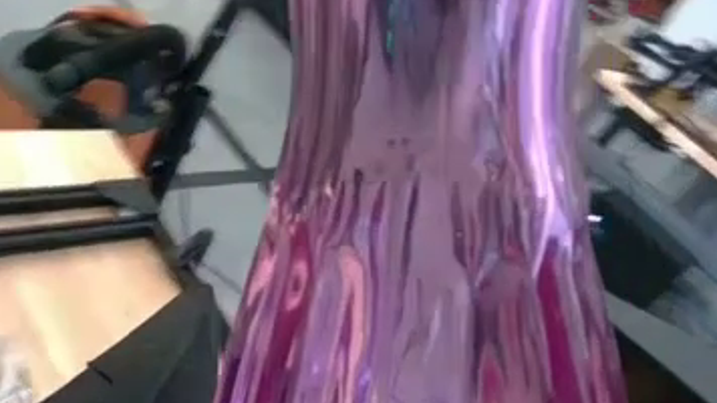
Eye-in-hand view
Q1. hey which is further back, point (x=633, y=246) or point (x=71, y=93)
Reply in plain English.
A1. Probably point (x=633, y=246).

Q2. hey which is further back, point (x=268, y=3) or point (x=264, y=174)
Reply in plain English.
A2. Probably point (x=268, y=3).

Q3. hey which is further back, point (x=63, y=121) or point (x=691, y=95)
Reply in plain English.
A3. Probably point (x=691, y=95).

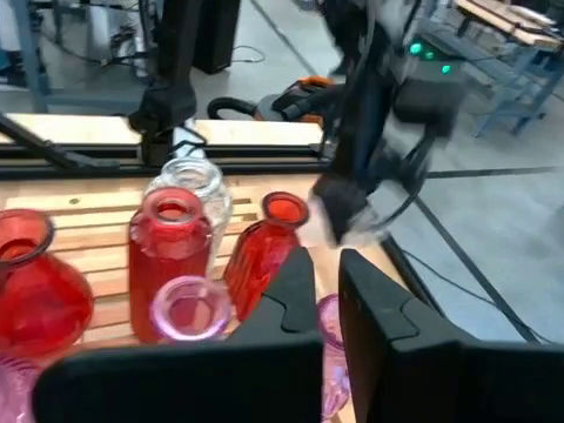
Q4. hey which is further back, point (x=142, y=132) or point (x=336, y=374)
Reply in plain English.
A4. Probably point (x=142, y=132).

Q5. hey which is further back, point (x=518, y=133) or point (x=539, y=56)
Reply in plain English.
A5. Probably point (x=518, y=133).

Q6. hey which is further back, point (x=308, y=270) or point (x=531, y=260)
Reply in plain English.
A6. Probably point (x=531, y=260).

